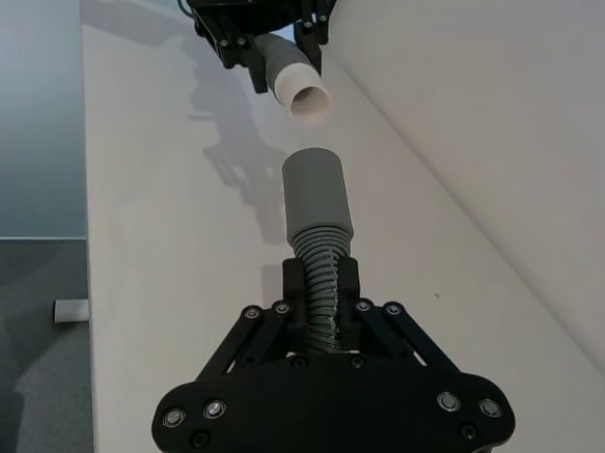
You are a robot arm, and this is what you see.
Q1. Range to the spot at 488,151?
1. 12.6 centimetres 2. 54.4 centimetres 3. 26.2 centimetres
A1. 2.

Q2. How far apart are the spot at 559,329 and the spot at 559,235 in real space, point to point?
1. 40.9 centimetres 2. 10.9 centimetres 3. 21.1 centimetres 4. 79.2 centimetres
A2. 2.

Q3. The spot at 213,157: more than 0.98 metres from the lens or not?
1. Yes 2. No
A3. 2.

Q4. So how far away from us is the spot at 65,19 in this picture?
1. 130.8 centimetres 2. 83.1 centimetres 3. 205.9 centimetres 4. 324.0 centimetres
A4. 2.

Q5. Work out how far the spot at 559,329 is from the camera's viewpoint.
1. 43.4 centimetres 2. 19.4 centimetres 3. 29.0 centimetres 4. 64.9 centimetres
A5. 1.

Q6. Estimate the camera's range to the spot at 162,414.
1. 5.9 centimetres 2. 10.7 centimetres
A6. 2.

